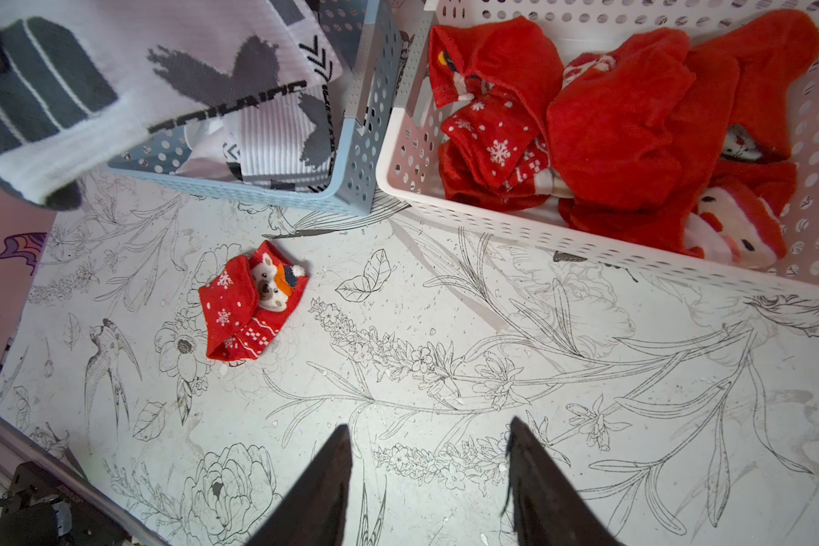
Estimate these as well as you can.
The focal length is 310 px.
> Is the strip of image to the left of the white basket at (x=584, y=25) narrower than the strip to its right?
No
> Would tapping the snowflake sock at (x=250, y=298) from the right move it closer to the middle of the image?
No
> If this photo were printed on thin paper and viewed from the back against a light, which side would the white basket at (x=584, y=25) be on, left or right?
Left
